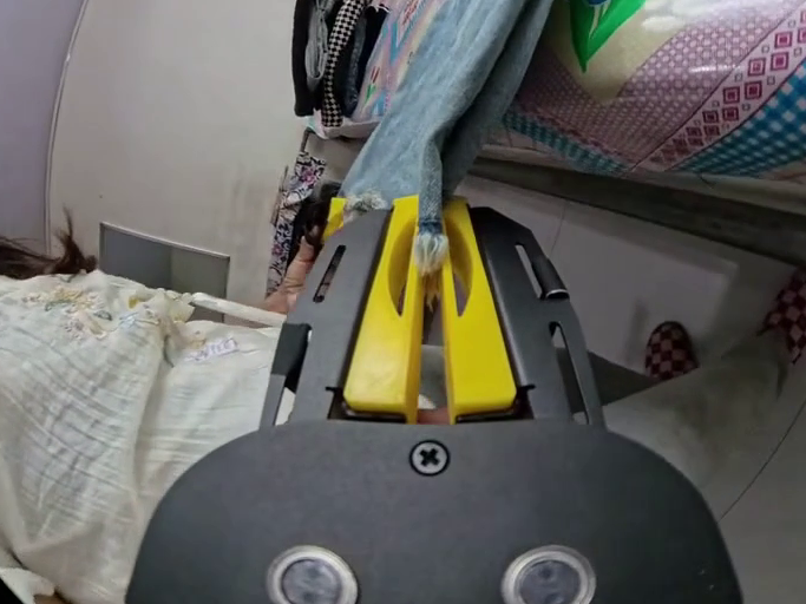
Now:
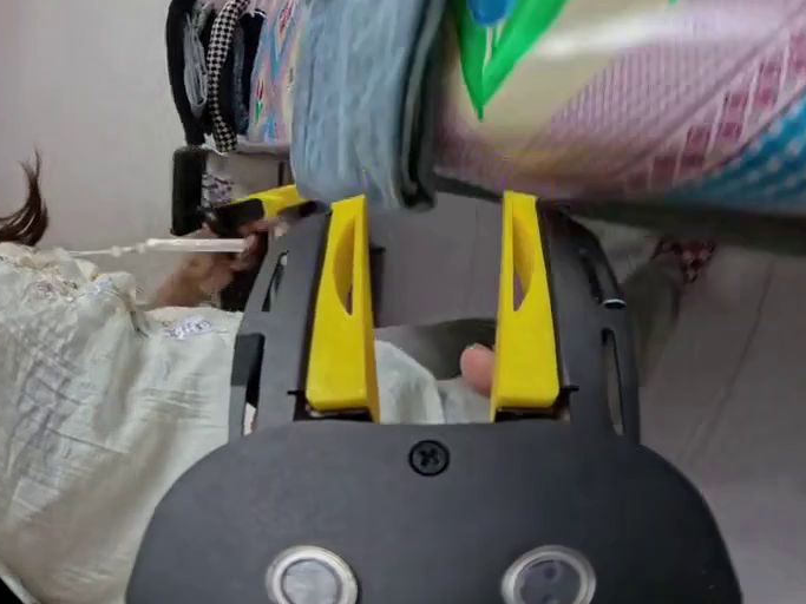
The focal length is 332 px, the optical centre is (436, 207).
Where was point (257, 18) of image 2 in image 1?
[381, 12]
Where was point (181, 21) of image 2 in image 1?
[310, 2]
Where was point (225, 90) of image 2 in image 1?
[341, 71]
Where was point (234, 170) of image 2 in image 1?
[328, 153]
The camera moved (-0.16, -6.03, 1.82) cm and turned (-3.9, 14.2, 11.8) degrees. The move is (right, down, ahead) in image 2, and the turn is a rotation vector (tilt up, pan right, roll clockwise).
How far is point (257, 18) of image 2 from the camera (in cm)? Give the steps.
Same point in image 1: (381, 12)
Lens distortion: too large to triangulate
Depth ≈ 84.5 cm
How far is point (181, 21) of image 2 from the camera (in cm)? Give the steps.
Same point in image 1: (310, 2)
Lens distortion: too large to triangulate
Depth ≈ 70.9 cm
